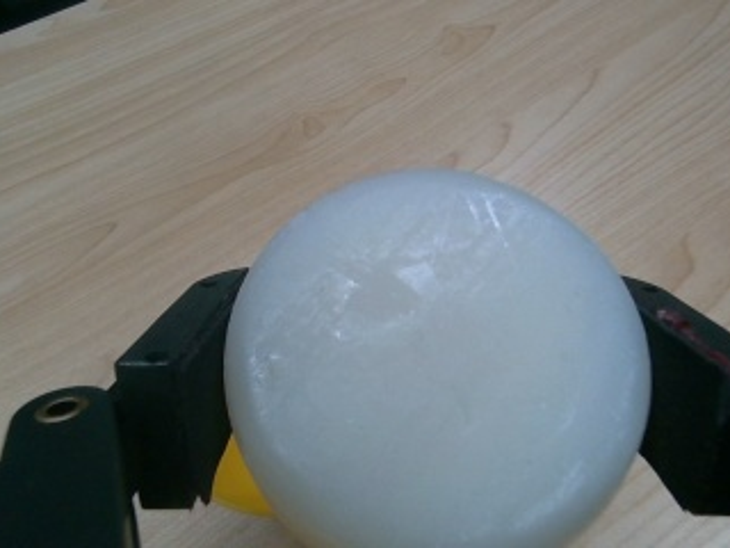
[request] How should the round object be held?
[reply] Firmly, from opposite sides
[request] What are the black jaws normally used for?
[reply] They are used for gripping and holding objects.
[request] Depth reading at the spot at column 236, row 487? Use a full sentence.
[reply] The spot at column 236, row 487 has a depth from the camera of 0.113 meters.
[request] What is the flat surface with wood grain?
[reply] It looks like a wooden or wood-effect tabletop.
